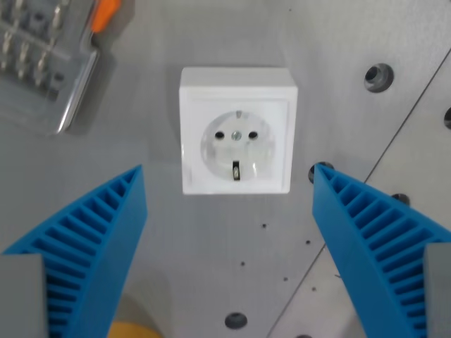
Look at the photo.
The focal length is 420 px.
width of the white socket: 0.061 metres
